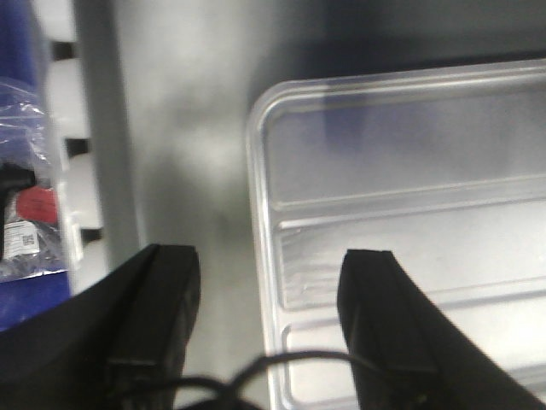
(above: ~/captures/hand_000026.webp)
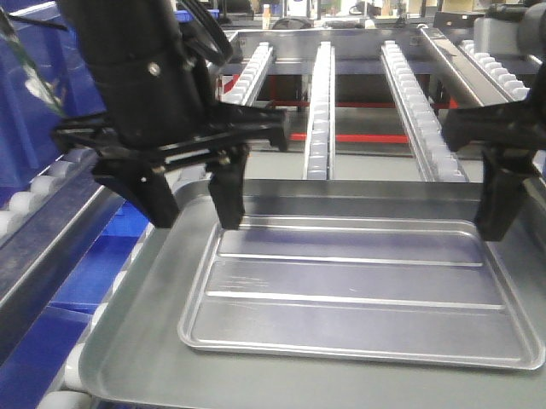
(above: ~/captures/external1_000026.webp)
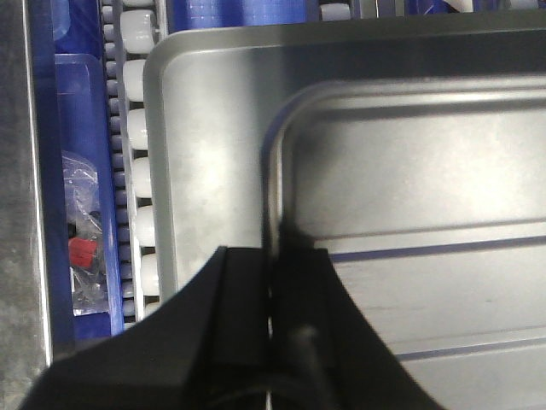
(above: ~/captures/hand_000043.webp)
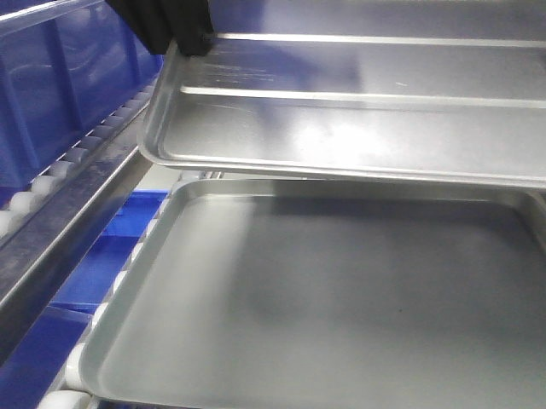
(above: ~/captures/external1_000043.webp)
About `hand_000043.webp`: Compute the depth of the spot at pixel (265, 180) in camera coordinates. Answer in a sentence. Measured from the camera, the spot at pixel (265, 180) is 4.9 inches away.
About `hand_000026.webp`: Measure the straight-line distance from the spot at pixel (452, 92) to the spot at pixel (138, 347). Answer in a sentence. As the crow flies, the spot at pixel (452, 92) to the spot at pixel (138, 347) is 6.0 inches.
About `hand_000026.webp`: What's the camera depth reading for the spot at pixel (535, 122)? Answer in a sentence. The spot at pixel (535, 122) lies at roughly 7.0 inches from the camera.
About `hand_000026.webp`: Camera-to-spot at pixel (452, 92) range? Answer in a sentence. In camera coordinates, the spot at pixel (452, 92) has a depth of 6.7 inches.
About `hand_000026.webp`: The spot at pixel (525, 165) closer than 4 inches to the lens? no
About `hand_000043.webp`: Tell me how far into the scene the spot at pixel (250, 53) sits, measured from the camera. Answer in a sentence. The camera sees the spot at pixel (250, 53) at a depth of 11.6 inches.
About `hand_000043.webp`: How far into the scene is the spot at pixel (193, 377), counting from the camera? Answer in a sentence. The photo places the spot at pixel (193, 377) at a depth of 2.4 inches.
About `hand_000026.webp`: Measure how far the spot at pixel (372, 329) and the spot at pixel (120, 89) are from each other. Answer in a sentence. The actual distance between the spot at pixel (372, 329) and the spot at pixel (120, 89) is close to 5.2 inches.
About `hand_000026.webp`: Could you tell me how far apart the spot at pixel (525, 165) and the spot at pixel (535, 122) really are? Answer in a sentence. The Euclidean distance from the spot at pixel (525, 165) to the spot at pixel (535, 122) measures 0.7 inches.
